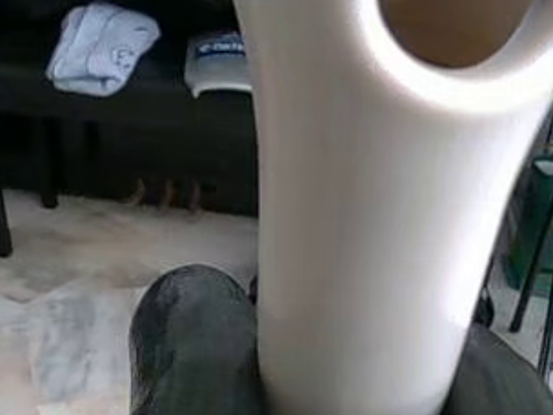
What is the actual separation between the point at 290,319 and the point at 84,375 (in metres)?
1.264

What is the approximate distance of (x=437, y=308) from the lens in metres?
0.066

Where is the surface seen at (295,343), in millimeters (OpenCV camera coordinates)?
(2, 13, 68)

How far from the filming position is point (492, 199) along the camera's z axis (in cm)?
6.3

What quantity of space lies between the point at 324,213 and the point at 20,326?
141.5cm

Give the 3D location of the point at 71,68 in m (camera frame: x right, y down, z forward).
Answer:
(-0.350, -0.236, 1.296)

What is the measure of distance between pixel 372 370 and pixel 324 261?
1.2 centimetres

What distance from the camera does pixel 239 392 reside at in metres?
0.075

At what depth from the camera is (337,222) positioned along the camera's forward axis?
0.199 feet

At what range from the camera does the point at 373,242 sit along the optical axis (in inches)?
2.40

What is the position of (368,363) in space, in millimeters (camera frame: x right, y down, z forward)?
(8, 14, 67)

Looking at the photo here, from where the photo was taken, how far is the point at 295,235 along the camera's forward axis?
0.063m

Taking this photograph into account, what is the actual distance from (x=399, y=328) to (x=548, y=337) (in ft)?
3.712

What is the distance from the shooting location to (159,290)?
104 millimetres

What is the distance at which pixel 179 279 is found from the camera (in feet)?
0.335

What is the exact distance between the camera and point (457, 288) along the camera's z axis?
66 millimetres
